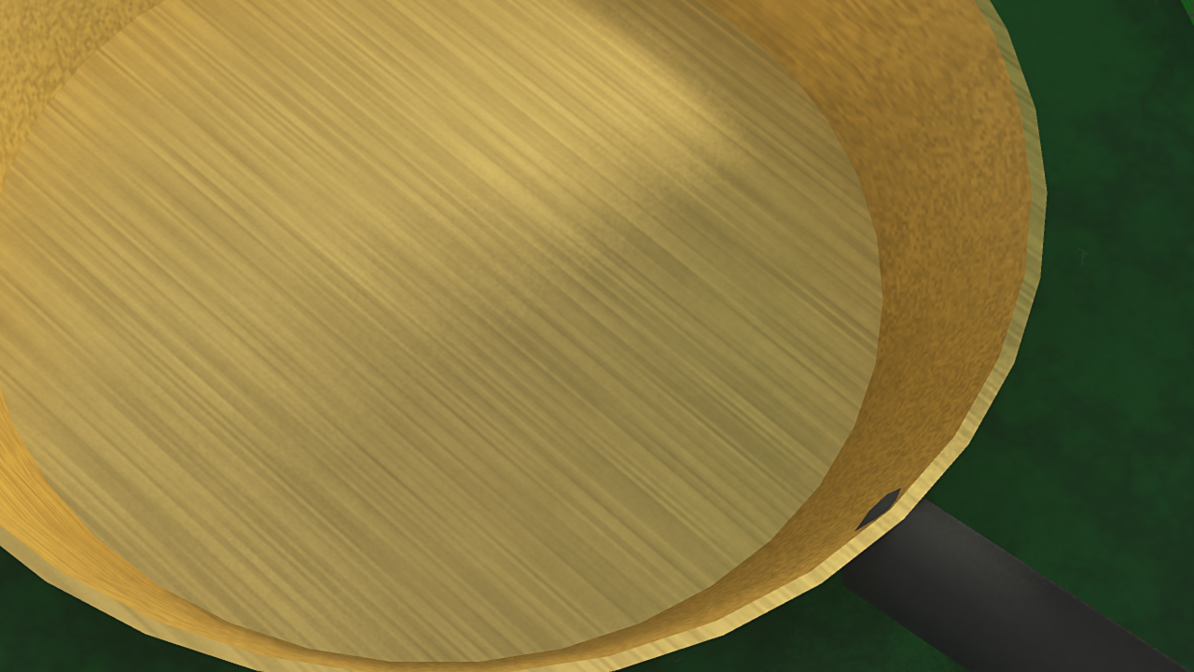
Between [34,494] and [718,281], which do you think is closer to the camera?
[34,494]

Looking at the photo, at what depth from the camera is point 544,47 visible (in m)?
0.649

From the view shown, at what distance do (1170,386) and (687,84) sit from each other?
0.404 ft

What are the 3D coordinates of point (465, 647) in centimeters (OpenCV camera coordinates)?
(-2.5, 5.9, 56.5)

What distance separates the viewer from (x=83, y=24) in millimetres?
638

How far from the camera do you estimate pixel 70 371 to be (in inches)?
23.44

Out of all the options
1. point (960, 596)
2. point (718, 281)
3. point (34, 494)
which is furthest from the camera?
point (718, 281)

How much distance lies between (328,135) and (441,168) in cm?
2.6

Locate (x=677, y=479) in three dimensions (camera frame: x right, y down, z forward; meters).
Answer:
(0.016, 0.028, 0.589)

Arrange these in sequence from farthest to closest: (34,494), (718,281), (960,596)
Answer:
1. (718,281)
2. (34,494)
3. (960,596)

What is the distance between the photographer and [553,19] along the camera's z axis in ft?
2.143

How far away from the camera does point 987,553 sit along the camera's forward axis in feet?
1.748

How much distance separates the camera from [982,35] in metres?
0.606

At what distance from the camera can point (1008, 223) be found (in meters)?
0.584

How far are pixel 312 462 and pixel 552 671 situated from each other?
9.1 cm

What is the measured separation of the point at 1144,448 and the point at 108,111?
22.9 cm

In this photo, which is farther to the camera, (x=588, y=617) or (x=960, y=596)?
(x=588, y=617)

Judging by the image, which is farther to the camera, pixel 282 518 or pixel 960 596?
pixel 282 518

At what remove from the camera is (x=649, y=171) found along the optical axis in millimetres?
631

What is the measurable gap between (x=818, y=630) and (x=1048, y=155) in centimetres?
13.1

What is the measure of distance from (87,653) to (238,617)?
30 mm

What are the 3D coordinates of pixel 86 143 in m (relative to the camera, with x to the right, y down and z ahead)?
(-0.108, -0.041, 0.628)

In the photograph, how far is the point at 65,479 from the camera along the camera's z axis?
0.581 metres
